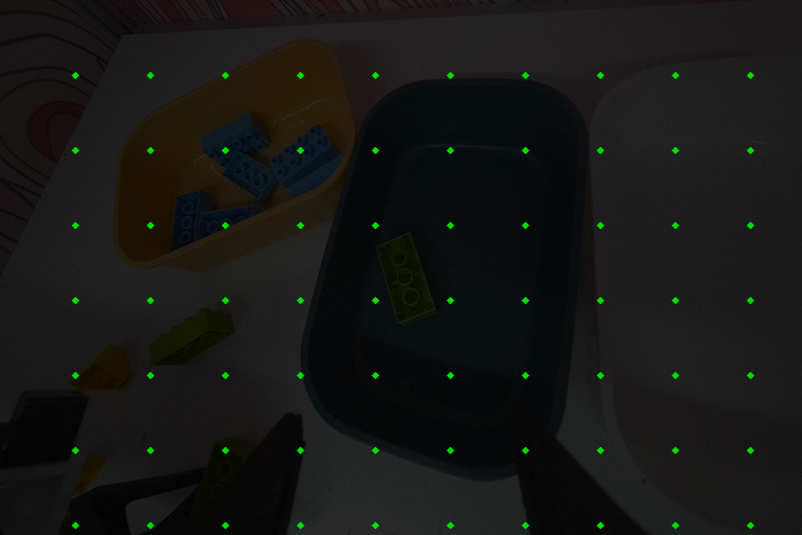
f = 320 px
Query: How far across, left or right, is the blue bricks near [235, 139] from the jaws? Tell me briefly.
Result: Maybe 6.8 inches to the left.
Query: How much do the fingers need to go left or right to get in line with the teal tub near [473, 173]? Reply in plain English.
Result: 2.6 inches to the right to line up with the teal tub near [473, 173].
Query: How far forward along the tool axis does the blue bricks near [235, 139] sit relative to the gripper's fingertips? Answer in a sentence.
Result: That'd be 11.4 inches.
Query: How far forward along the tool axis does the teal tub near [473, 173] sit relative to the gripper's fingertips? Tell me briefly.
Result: Roughly 8.7 inches ahead of the tips.
